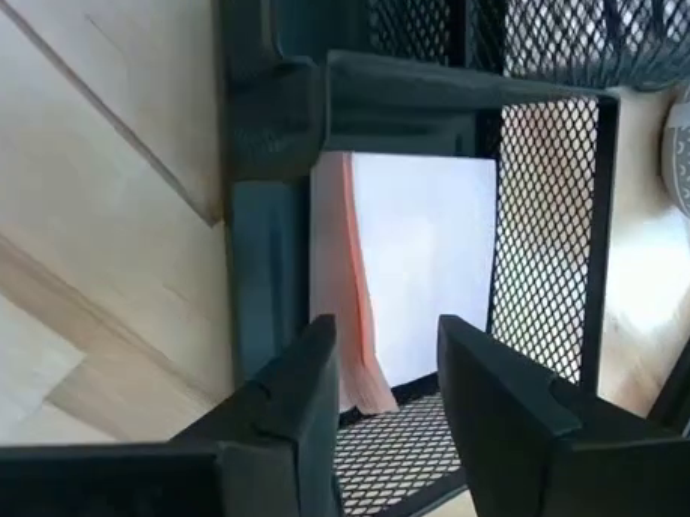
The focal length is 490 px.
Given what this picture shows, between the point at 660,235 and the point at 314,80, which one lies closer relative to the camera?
the point at 314,80

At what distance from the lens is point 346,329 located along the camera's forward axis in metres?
0.141

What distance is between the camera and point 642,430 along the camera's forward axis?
60 millimetres

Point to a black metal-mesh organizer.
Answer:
(552, 209)

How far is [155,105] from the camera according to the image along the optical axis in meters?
0.121

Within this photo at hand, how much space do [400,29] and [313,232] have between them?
71mm

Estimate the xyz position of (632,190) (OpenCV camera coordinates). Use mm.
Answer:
(150, -36, 251)

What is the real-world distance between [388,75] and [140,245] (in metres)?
0.074

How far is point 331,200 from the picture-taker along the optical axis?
13.9 cm

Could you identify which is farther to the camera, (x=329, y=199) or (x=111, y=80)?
(x=329, y=199)

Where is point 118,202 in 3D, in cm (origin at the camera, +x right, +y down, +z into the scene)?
(-5.5, -1.4, 12.0)

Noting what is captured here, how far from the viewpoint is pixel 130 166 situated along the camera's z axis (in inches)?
4.73

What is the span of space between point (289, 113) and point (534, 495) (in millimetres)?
78

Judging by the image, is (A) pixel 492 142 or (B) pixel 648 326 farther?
(B) pixel 648 326

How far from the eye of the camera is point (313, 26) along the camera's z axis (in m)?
0.140

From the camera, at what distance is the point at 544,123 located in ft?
0.535

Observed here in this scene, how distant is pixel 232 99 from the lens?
12.6 centimetres

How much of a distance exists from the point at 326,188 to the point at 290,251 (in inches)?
0.83
